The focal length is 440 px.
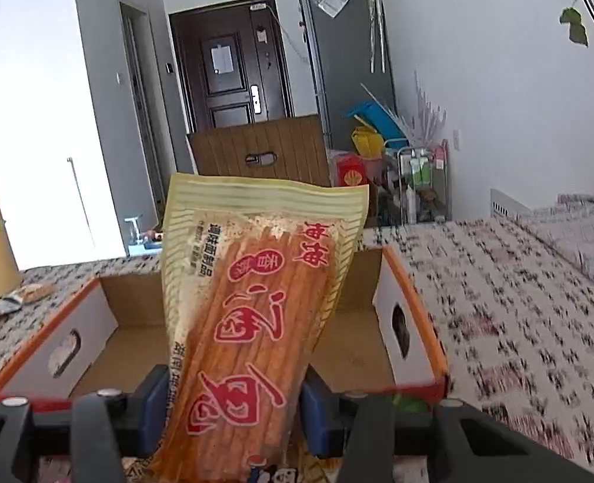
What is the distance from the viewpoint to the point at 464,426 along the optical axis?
3.14 inches

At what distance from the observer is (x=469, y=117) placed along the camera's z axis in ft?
5.42

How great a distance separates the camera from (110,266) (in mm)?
706

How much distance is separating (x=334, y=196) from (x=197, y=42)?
4.86m

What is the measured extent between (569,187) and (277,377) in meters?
1.15

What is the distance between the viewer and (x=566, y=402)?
0.930ft

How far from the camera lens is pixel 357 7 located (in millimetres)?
2729

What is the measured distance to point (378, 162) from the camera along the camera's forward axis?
2382 mm

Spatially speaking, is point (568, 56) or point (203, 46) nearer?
point (568, 56)

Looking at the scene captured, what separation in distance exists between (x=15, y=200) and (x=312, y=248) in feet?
10.51

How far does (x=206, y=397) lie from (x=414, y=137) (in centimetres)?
238.7

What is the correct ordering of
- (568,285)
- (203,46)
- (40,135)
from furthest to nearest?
(203,46), (40,135), (568,285)

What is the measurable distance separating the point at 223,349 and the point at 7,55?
10.466ft

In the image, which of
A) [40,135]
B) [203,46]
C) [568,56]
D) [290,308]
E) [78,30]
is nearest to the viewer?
[290,308]

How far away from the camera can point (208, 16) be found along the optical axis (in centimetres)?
429.3

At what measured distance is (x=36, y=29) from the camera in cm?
227.8

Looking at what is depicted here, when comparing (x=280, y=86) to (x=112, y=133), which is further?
(x=280, y=86)

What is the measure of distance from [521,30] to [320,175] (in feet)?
2.53

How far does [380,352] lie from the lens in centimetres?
38.9

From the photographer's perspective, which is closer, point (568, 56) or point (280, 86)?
point (568, 56)

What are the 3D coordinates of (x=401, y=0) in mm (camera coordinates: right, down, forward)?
(649, -1389, 2220)

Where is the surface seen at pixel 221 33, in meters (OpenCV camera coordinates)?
(-0.755, -2.292, 4.366)

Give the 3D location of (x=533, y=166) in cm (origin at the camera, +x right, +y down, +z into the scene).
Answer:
(72.7, -23.6, 118.7)
